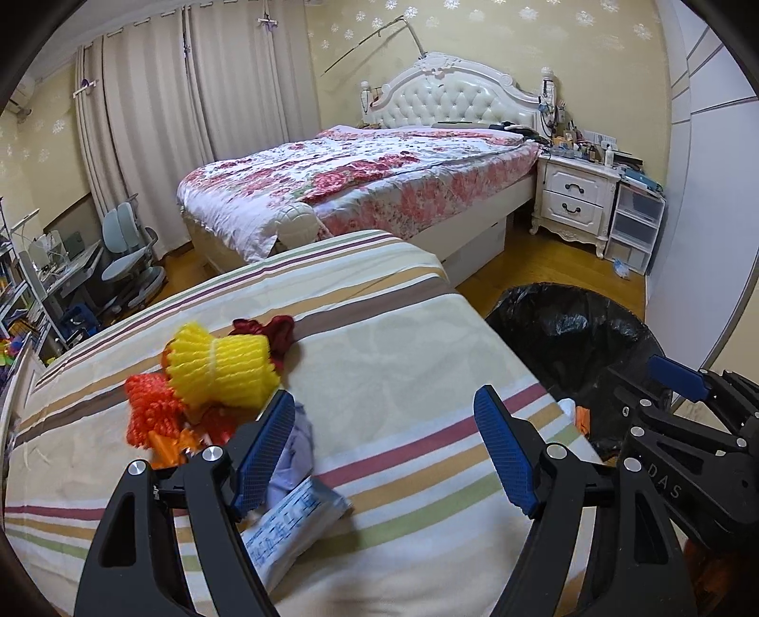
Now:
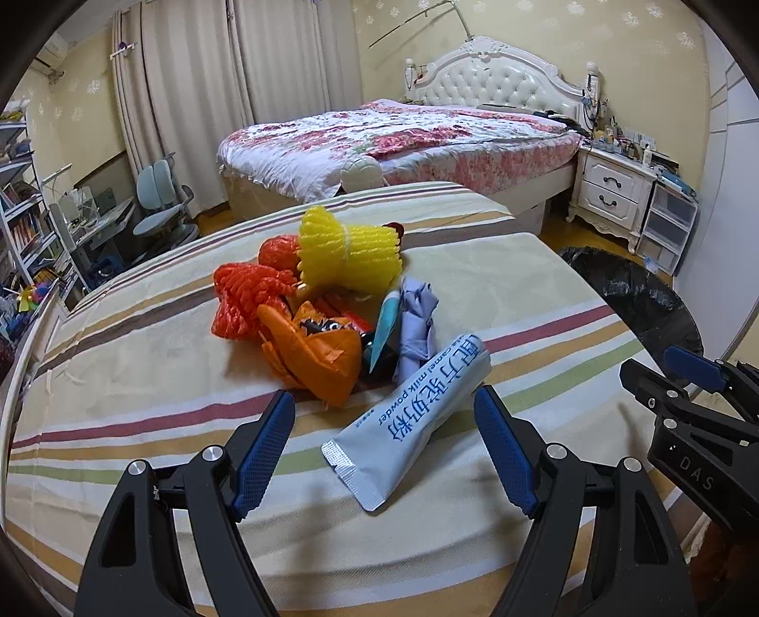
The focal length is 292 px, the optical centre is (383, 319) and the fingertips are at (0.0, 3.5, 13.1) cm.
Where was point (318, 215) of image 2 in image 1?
[190, 332]
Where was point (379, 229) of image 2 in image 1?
[246, 344]
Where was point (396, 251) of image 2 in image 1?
[261, 370]
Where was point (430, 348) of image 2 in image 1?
[294, 476]
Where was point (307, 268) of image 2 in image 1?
[183, 394]
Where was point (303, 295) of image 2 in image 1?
[194, 409]
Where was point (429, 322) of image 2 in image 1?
[292, 450]
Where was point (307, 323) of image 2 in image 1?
[184, 453]
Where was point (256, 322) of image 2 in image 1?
[154, 441]
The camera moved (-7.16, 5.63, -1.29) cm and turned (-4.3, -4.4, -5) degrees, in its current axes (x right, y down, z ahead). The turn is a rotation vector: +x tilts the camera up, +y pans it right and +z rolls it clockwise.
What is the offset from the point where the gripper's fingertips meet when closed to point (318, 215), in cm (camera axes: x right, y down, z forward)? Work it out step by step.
Match in image 1: (190, 332)
Lens distortion: too large to triangulate
Depth ≈ 17.3 cm
Right of the camera ≈ -4.1 cm
Down from the camera ≈ -6.6 cm
Offset = (right, down, depth) − fingertips = (-4.1, -6.6, 17.3) − (0.0, 3.5, 13.1) = (-4.1, -10.1, 4.2) cm
Between the fingers? no
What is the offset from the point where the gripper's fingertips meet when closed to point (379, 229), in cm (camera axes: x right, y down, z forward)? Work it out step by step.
Match in image 1: (246, 344)
Lens distortion: too large to triangulate
Depth ≈ 18.9 cm
Right of the camera ≈ -0.3 cm
Down from the camera ≈ -6.1 cm
Offset = (right, down, depth) − fingertips = (-0.3, -6.1, 18.9) − (0.0, 3.5, 13.1) = (-0.3, -9.6, 5.8) cm
Between the fingers? no
